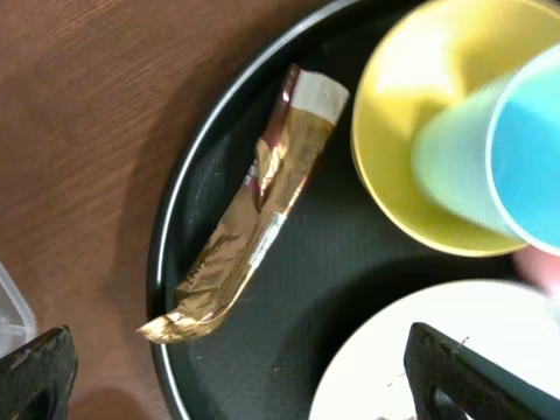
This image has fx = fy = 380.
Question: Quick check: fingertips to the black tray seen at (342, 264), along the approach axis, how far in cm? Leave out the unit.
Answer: 11.8

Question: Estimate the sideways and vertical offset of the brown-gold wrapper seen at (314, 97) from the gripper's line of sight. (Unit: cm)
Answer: right 3.8; up 3.8

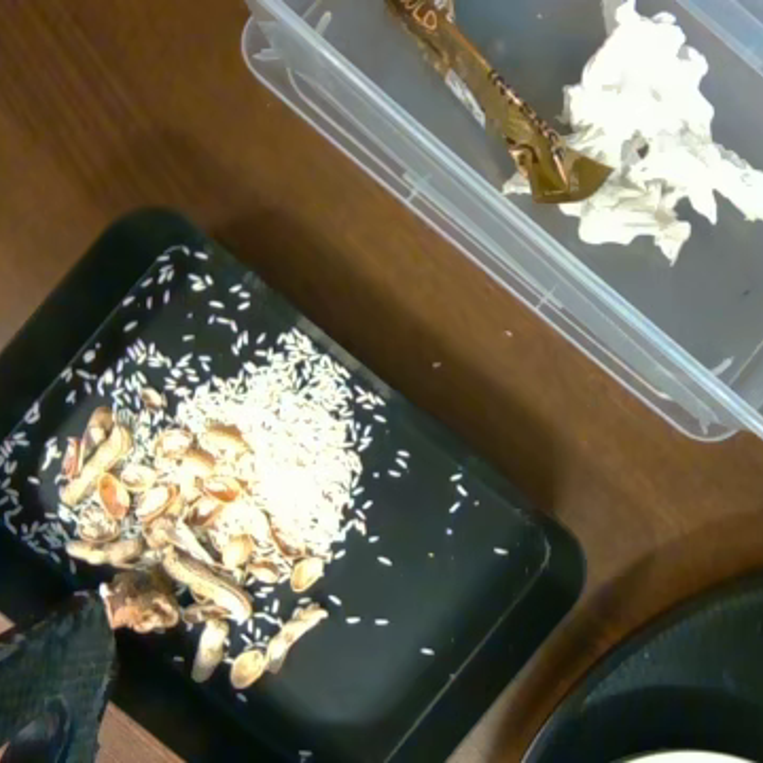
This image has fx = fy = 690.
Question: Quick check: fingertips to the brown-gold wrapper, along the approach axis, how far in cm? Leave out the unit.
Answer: 25.6

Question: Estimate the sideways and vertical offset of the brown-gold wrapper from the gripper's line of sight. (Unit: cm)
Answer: right 5.3; up 1.8

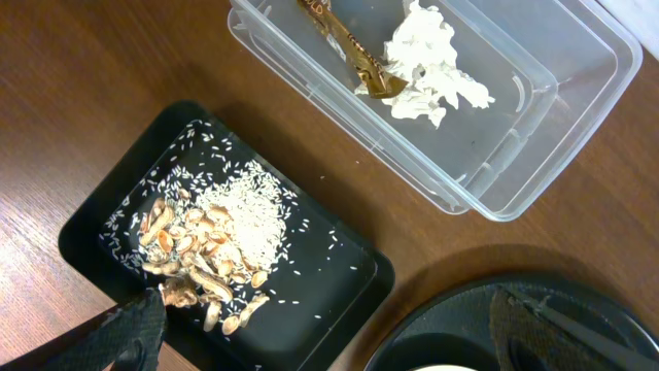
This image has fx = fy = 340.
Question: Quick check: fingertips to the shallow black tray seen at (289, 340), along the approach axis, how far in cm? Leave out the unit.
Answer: 16.8

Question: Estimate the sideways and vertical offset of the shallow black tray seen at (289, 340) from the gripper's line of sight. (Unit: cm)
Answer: left 4.2; down 22.1

